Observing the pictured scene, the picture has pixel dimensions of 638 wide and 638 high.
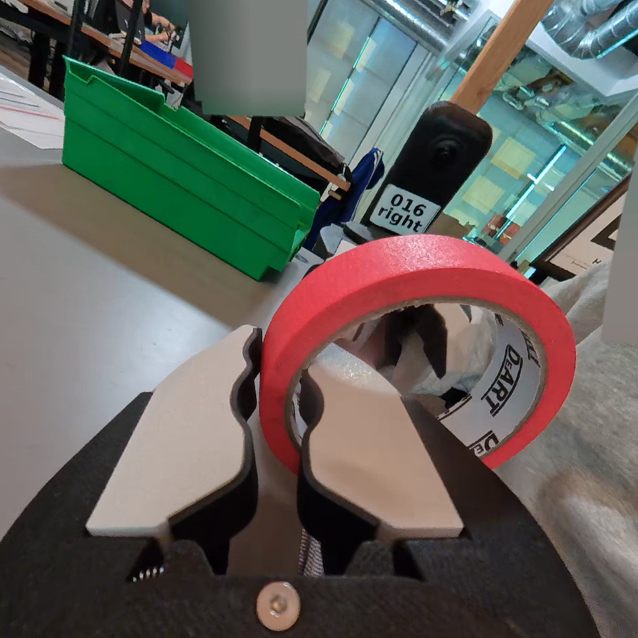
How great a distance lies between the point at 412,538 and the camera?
6.1 cm

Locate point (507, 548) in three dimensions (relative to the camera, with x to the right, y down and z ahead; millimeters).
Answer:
(31, 38, 60)

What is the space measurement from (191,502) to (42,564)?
2.4cm

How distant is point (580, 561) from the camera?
212 millimetres

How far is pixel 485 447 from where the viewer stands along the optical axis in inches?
5.28

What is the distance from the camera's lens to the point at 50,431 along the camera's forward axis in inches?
6.10

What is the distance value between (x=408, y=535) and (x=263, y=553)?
0.443ft

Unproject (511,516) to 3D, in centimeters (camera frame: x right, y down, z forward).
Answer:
(3.4, 3.6, 6.6)

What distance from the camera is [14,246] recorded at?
25.0 cm

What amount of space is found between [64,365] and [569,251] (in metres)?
0.87

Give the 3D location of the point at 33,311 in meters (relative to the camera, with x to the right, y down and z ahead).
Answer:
(-0.176, -0.004, 0.210)

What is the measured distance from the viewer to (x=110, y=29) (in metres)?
3.15

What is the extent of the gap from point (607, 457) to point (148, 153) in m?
0.47

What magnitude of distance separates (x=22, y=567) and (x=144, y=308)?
0.809 feet

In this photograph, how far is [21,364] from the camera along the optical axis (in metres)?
0.17

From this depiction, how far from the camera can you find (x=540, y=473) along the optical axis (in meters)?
0.26

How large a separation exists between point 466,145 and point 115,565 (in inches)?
10.21

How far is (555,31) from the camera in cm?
338.5
